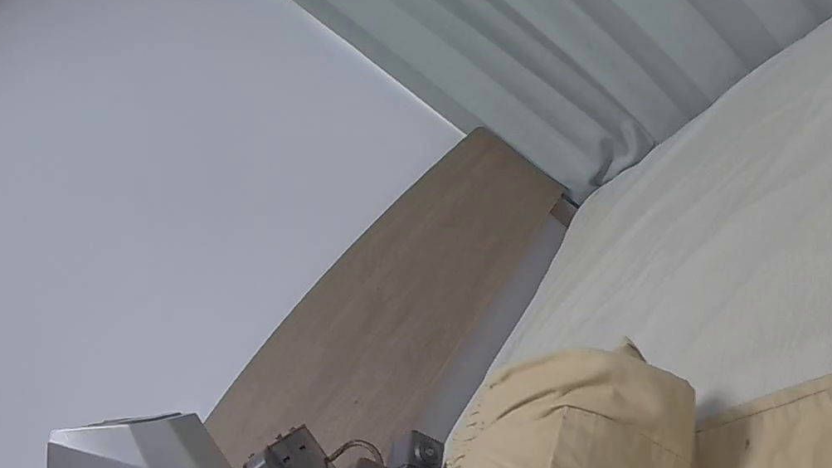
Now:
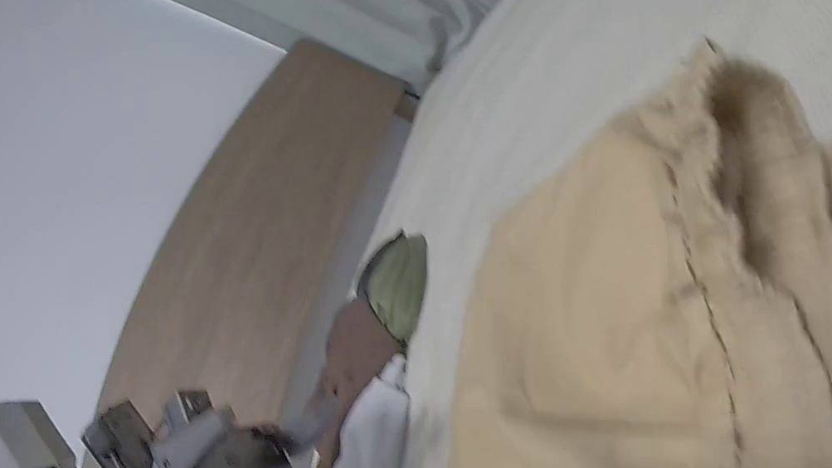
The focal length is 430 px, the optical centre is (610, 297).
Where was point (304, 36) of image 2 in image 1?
[482, 125]
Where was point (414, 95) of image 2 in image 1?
[572, 202]
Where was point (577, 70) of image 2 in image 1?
[774, 279]
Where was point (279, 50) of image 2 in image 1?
[459, 131]
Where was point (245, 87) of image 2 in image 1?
[423, 157]
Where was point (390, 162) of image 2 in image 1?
[539, 258]
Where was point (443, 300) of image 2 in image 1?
hidden
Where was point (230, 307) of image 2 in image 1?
[370, 356]
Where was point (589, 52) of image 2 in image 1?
[787, 265]
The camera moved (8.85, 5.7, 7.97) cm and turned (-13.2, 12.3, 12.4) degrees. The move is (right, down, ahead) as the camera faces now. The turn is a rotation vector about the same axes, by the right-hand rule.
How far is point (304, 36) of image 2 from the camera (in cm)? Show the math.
Match in image 1: (482, 125)
Lens distortion: too large to triangulate
Depth by eye ~ 103.3 cm
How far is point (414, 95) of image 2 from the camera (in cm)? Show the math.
Match in image 1: (572, 202)
Lens distortion: too large to triangulate
Depth by eye ~ 128.6 cm
